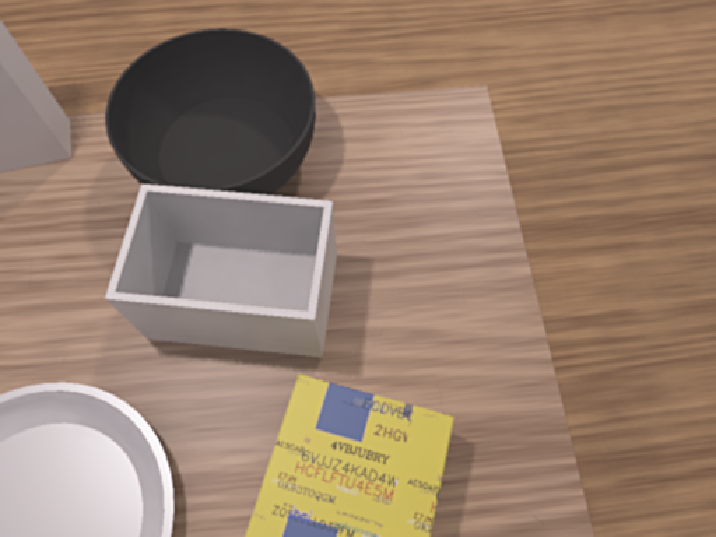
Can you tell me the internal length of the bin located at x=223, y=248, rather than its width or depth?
10.1 cm.
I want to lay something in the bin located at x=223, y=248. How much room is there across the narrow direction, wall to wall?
6.3 cm.
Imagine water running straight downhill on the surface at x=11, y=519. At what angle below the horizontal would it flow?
0 degrees.
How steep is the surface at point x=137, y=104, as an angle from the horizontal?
74 degrees.
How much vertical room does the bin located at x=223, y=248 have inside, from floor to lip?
6.1 cm.
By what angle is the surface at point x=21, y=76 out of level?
90 degrees.
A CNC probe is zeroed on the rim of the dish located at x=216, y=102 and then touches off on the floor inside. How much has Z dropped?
4.7 cm.
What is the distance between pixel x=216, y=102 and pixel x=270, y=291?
16.1 cm.
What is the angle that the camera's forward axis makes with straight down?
26 degrees.
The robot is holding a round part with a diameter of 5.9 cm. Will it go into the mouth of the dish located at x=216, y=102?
Yes.
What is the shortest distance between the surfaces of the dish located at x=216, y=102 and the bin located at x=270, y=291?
0.6 cm.
